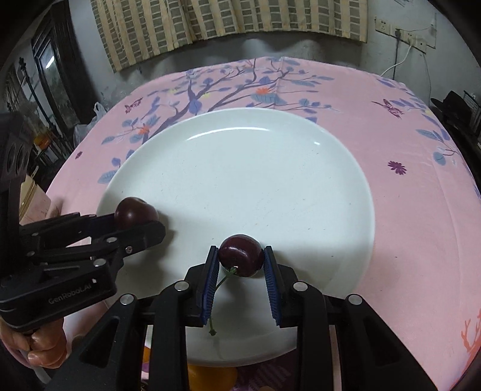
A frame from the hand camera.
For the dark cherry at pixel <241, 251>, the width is 30 mm.
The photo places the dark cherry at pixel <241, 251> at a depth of 112 mm.
